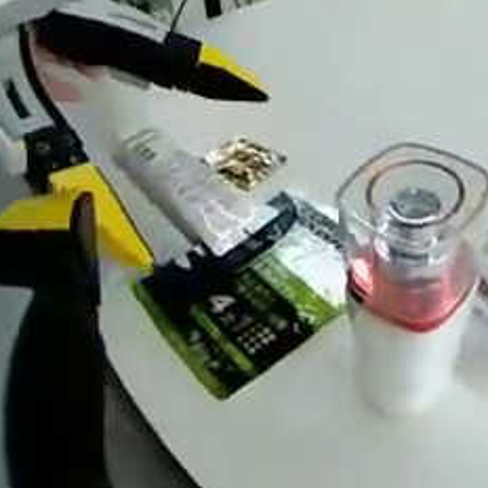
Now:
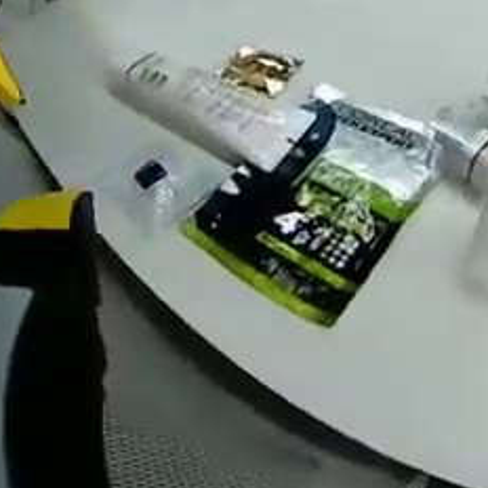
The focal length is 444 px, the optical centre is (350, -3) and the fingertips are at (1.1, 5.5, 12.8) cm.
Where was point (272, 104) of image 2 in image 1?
[243, 195]
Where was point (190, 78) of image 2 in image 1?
[174, 159]
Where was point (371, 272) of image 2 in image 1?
[275, 364]
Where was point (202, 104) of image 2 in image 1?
[178, 184]
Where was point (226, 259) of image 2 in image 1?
[160, 322]
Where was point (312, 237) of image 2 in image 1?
[236, 321]
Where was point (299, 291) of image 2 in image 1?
[209, 364]
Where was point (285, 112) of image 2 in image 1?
[253, 204]
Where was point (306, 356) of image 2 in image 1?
[196, 419]
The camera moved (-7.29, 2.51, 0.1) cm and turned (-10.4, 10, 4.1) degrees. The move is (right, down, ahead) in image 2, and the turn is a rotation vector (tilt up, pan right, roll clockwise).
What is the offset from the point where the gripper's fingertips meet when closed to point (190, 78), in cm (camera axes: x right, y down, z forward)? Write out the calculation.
Match in image 1: (174, 159)
Lens distortion: too large to triangulate
Depth ≈ 32.5 cm
Right of the camera ≈ -12.5 cm
Down from the camera ≈ 6.3 cm
From the fingertips = (right, down, depth) - fingertips = (-12.5, 6.3, 32.5) - (1.1, 5.5, 12.8) = (-13.6, 0.8, 19.7) cm
Between the fingers? no
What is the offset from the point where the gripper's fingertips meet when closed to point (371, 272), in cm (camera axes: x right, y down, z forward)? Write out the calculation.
Match in image 1: (275, 364)
Lens distortion: too large to triangulate
Depth ≈ 20.7 cm
Right of the camera ≈ 1.1 cm
Down from the camera ≈ 14.9 cm
From the fingertips = (right, down, depth) - fingertips = (1.1, 14.9, 20.7) - (1.1, 5.5, 12.8) = (0.0, 9.4, 7.9) cm
Between the fingers? no
